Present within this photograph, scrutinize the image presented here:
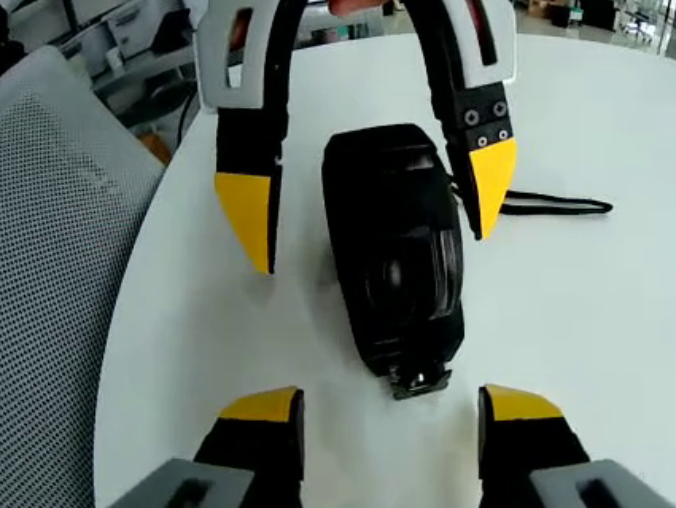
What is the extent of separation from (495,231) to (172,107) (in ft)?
5.119

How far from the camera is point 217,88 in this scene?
95 millimetres

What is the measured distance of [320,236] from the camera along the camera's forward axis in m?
0.204

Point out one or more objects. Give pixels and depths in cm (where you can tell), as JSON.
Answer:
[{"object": "thin black cord", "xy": [557, 207]}, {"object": "black tape measure", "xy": [392, 244], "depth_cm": 10.1}]

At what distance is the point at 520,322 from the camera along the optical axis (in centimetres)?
14.6

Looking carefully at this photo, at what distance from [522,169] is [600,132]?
0.122 metres

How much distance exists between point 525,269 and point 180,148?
33.0 centimetres

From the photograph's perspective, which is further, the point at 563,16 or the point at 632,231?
the point at 563,16

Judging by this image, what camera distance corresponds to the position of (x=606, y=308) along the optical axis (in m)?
0.136

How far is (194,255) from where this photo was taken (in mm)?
213

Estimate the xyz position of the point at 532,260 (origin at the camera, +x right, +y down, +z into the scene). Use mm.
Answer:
(108, 5, 166)

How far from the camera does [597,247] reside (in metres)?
0.160

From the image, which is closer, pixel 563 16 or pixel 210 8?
pixel 210 8

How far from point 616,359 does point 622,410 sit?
2.8 centimetres

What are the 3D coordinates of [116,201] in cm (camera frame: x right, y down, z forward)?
(-20.0, -4.1, 25.2)

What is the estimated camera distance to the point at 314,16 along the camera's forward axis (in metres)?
0.807

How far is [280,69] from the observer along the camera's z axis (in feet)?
0.328

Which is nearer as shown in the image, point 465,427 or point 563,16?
point 465,427
